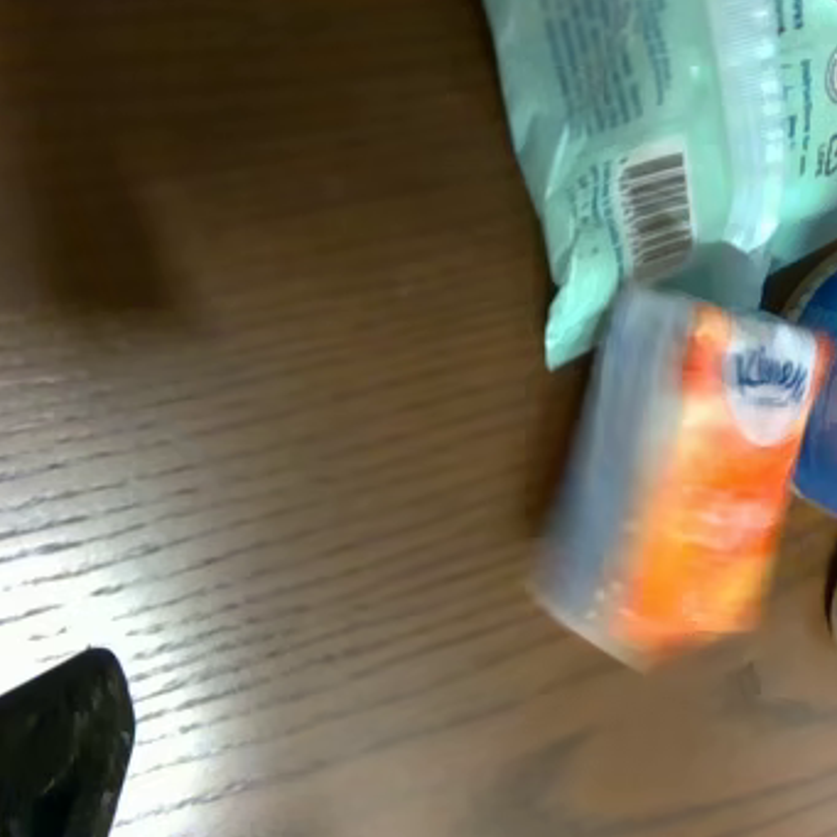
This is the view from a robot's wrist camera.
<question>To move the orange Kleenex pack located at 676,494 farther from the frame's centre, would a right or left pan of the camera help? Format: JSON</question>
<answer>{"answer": "left"}</answer>
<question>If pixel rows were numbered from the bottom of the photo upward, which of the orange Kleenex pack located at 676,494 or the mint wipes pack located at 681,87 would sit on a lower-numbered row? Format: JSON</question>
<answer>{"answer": "the orange Kleenex pack"}</answer>
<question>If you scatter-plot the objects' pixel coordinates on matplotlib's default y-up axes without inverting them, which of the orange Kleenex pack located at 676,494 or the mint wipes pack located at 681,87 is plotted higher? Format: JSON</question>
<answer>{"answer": "the orange Kleenex pack"}</answer>
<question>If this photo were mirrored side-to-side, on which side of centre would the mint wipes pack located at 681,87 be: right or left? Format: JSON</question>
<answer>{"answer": "left"}</answer>
